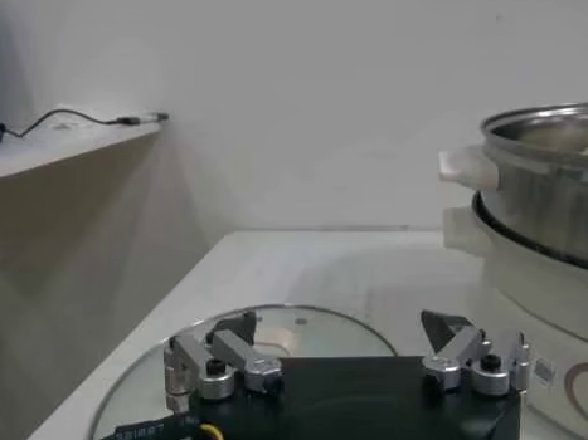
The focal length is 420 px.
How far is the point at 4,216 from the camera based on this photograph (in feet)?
2.98

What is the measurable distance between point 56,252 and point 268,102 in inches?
22.72

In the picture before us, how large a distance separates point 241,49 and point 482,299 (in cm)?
52.7

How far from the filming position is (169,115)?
2.440 feet

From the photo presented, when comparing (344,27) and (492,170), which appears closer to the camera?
(492,170)

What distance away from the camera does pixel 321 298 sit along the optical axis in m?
0.53

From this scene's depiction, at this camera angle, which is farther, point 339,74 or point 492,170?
point 339,74

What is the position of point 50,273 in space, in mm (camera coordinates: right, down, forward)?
(-530, 117, 932)

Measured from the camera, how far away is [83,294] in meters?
0.93

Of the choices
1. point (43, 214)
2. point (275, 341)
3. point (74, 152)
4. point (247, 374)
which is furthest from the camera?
point (43, 214)

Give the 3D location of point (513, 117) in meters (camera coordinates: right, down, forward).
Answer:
(0.222, -0.104, 0.405)

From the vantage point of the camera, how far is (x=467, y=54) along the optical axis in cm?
58.8

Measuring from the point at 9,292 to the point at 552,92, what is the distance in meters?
1.16

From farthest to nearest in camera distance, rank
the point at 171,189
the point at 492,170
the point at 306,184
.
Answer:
the point at 171,189
the point at 306,184
the point at 492,170

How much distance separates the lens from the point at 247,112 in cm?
70.6

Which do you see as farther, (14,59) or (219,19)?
(14,59)

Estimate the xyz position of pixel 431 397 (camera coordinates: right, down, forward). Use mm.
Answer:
(51, 67, 151)

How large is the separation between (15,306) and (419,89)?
1.00 metres

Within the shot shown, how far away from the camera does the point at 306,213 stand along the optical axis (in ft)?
2.44

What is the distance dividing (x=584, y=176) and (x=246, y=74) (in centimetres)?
55.7

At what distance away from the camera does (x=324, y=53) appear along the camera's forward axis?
64.1 centimetres

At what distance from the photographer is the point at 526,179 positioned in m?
0.28

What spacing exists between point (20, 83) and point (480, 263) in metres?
0.86
